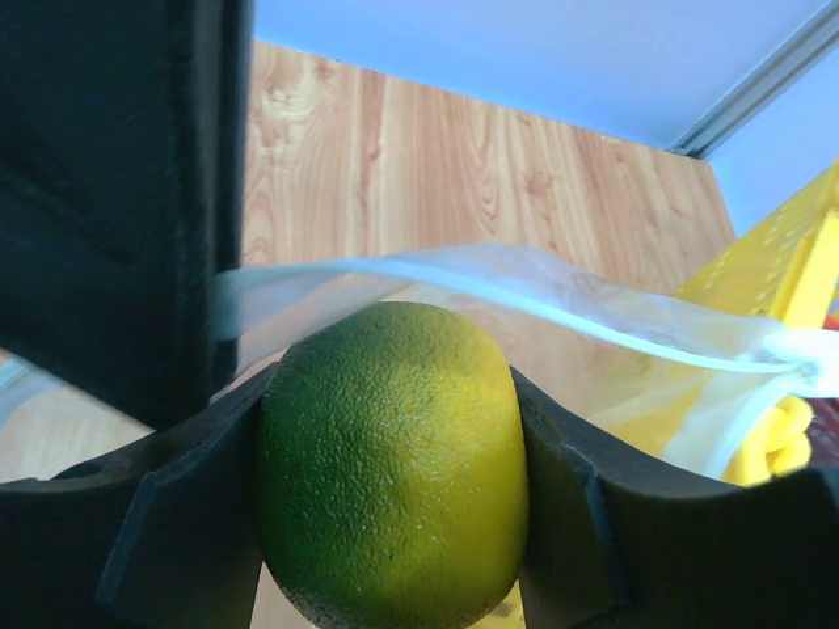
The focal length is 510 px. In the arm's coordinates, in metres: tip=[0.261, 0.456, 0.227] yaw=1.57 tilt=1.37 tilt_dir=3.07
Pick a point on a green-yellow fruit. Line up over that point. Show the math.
Green-yellow fruit: at (391, 472)
Going straight down, the gripper lands at: (393, 378)
Gap right in the image ≈ -0.015 m
Gap up in the image ≈ -0.035 m
Image right, in the arm's axes = (cos(yaw), sin(yaw)) = (cos(1.57), sin(1.57)) = (0.001, 1.000)
Image up, in the arm's axes = (-sin(yaw), cos(yaw)) = (-1.000, 0.001)
Move = gap right × image right + gap up × image up = -0.015 × (0.001, 1.000) + (-0.035) × (-1.000, 0.001) = (0.035, -0.015) m
New position = tip + move = (0.261, 0.456) + (0.035, -0.015) = (0.296, 0.441) m
Length of the move = √(0.035² + (-0.015)²) = 0.038 m
Lined up before the move (within 0.02 m)? 0.038 ≥ 0.02, so no
